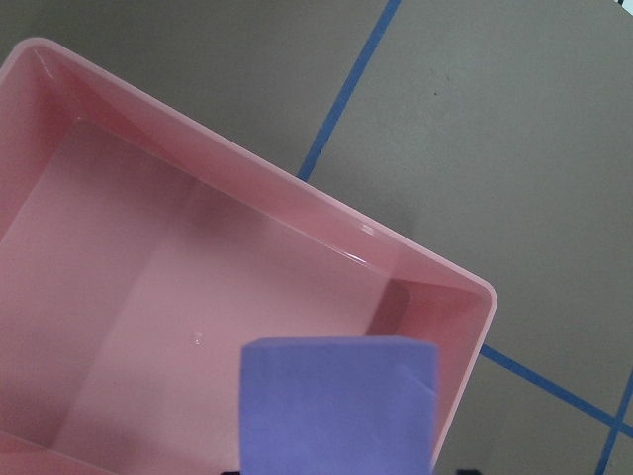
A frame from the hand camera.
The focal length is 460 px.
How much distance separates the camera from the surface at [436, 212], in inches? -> 16.1 inches.
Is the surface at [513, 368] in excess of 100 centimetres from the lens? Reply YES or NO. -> NO.
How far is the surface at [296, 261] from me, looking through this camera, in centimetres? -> 37.2 centimetres.
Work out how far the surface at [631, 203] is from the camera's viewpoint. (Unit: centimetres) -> 46.5 centimetres.
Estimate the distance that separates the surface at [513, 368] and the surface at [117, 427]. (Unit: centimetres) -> 33.4 centimetres.
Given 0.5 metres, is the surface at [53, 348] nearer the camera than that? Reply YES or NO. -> YES.
